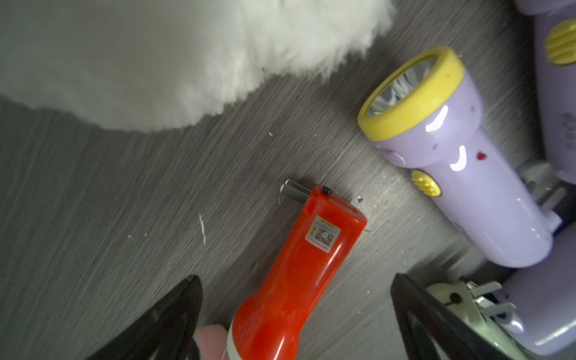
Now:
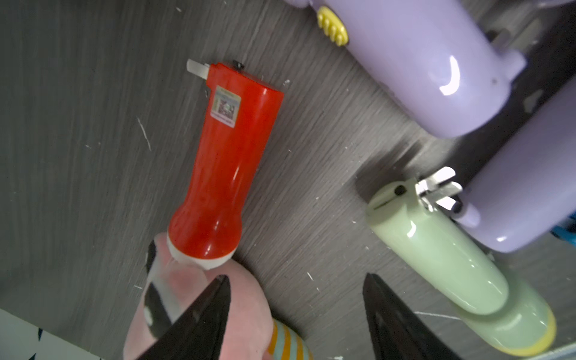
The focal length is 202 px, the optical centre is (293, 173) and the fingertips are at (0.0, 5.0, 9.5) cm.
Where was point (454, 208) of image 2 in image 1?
[500, 315]
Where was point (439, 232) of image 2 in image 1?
[495, 341]
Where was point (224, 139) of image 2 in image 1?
[315, 261]
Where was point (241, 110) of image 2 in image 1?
[338, 239]
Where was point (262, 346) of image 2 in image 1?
out of view
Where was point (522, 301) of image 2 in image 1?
out of view
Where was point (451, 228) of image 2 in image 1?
[501, 335]
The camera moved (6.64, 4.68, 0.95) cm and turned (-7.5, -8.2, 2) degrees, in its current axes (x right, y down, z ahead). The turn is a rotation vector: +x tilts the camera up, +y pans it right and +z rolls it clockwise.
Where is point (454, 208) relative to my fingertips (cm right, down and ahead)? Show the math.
In image 1: (500, 315)
Lens distortion: small
With the camera's turn undone = (500, 315) rotated by (7.5, 8.2, -2) degrees = (552, 291)
Shift in x = 552 - 454 = 98 px
Pixels from centre = 552 - 293 = 259 px
Depth = (focal length * move right - pixels from centre * move ahead) / shift = (202 * 6.64 - 259 * 0.95) / 98 = (1341.28 - 246.05) / 98 = 1095.23 / 98 = 11.2 cm
Right of the camera = (x - centre x) * depth / focal length = (454 - 293) * 11.2 / 202 = 8.9 cm
Down from the camera = (y - centre y) * depth / focal length = (208 - 173) * 11.2 / 202 = 1.9 cm
From the fingertips = (right, down, depth) - fingertips = (8.9, 1.9, 11.2) - (0.0, 5.0, 9.5) = (8.9, -3.1, 1.7) cm
Is that point where the fingertips would close? no
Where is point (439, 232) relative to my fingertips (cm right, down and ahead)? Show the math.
In image 1: (495, 341)
Lens distortion: small
With the camera's turn undone = (495, 341) rotated by (7.5, 8.2, -2) degrees = (543, 316)
Shift in x = 543 - 439 = 104 px
Pixels from centre = 543 - 293 = 250 px
Depth = (focal length * move right - pixels from centre * move ahead) / shift = (202 * 6.64 - 250 * 0.95) / 104 = (1341.28 - 237.5) / 104 = 1103.78 / 104 = 10.6 cm
Right of the camera ≈ 7.7 cm
Down from the camera ≈ 2.9 cm
From the fingertips = (right, down, depth) - fingertips = (7.7, 2.9, 10.6) - (0.0, 5.0, 9.5) = (7.7, -2.1, 1.1) cm
Is that point where the fingertips would close? no
